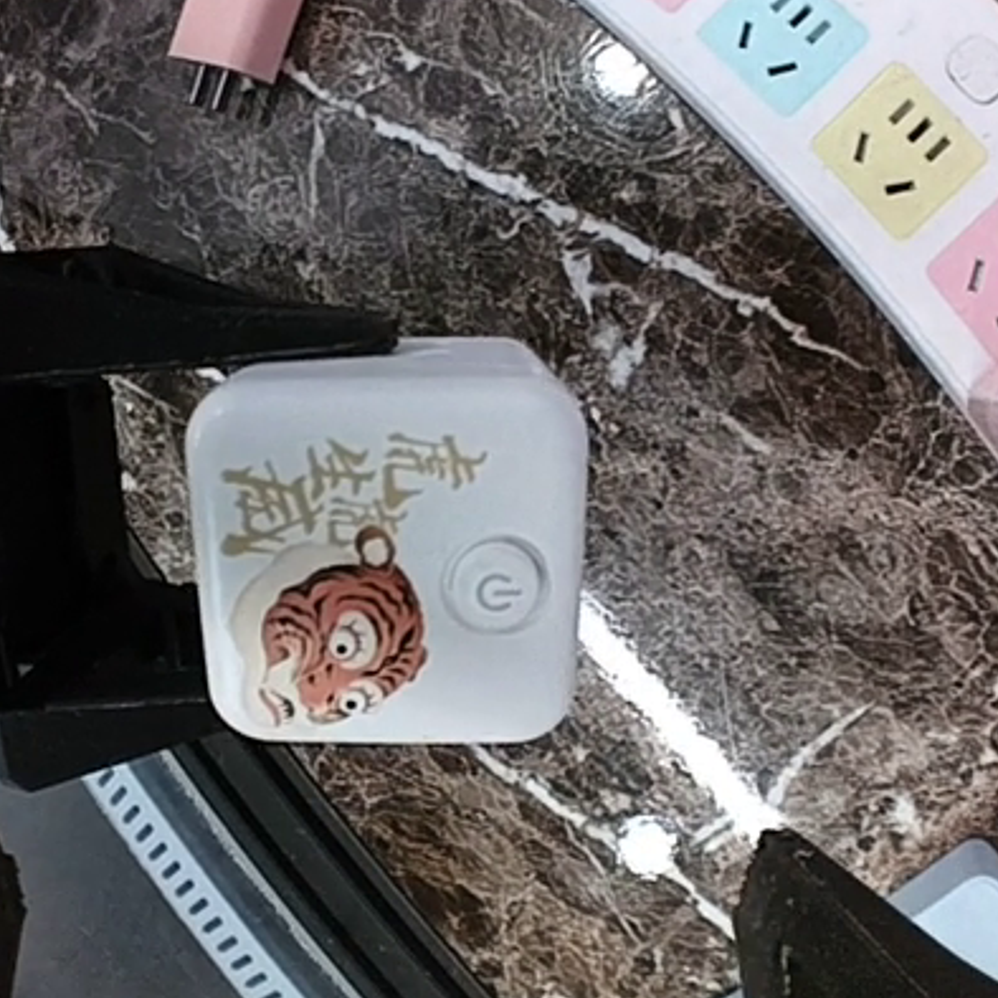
which way would the tiger-face emblem at pixel 343,631 have to go, left or right, to be in the middle of the frame horizontally? Answer: right
Could you work out how the tiger-face emblem at pixel 343,631 must move to reach the white cube socket at pixel 464,436, in terms of the camera's left/right, up/down and forward/back? (in millimeters) Positive means right and up and forward. Answer: 16, 28, -8
